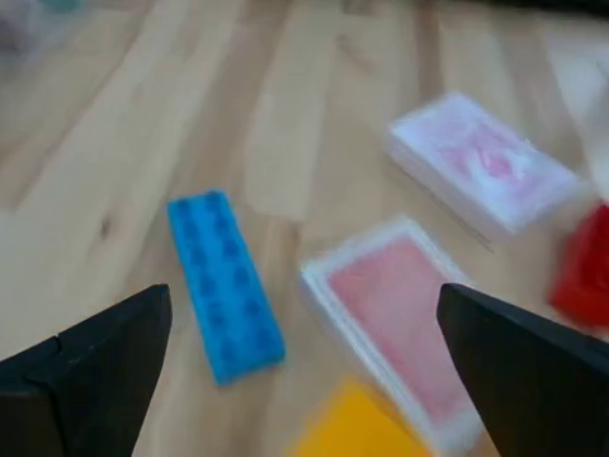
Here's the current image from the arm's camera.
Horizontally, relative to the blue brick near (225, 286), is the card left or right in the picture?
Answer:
right
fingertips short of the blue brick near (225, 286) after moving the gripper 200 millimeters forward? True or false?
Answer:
false
